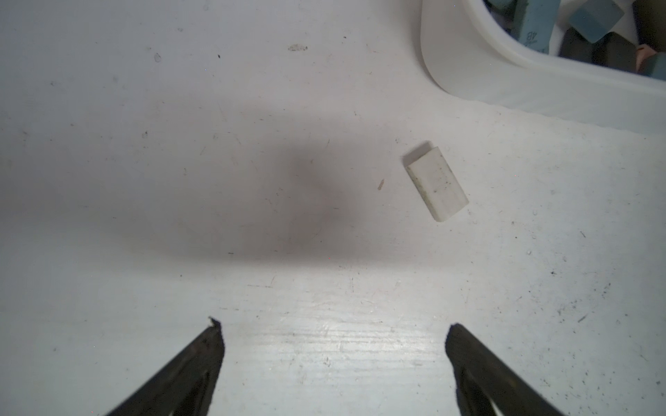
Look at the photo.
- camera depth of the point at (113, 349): 15 centimetres
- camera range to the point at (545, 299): 18 centimetres
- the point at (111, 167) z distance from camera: 15 centimetres
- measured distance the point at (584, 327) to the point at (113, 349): 33 centimetres
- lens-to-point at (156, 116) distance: 15 centimetres
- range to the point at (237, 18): 16 centimetres
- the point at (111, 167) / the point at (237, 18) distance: 12 centimetres
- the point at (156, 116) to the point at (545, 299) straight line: 30 centimetres
